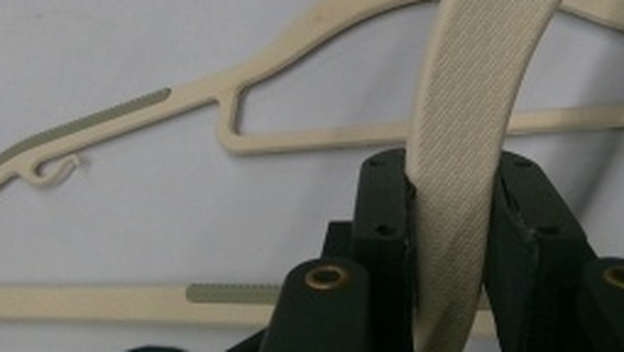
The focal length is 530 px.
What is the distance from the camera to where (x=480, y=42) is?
7.6 centimetres

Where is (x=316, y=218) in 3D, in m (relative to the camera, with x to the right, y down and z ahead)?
(0.002, 0.013, 0.169)

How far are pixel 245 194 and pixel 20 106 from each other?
128mm

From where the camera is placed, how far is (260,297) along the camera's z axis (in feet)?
0.544

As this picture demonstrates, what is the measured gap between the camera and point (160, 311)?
18.0cm

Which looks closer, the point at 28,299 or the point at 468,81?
the point at 468,81

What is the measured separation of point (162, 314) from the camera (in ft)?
0.589

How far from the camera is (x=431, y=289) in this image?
0.281 ft

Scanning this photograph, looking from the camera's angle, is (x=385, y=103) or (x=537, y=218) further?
(x=385, y=103)

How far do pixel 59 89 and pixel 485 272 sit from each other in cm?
21.5

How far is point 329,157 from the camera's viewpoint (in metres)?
0.175

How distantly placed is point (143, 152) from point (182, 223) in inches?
1.43

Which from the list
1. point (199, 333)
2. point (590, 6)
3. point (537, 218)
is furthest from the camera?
point (199, 333)

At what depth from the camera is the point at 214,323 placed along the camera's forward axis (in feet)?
0.562

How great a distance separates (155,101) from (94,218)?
4.9 centimetres

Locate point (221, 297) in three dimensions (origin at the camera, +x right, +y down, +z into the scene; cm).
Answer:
(-2.7, 3.7, 17.2)

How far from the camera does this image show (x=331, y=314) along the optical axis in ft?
0.209

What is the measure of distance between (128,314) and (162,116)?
0.072 metres

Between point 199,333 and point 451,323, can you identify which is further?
point 199,333

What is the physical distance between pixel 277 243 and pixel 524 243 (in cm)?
11.0

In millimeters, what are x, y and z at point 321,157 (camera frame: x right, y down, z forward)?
(4, -6, 176)

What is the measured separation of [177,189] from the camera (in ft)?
0.649

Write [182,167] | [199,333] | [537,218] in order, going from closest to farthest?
[537,218] < [199,333] < [182,167]
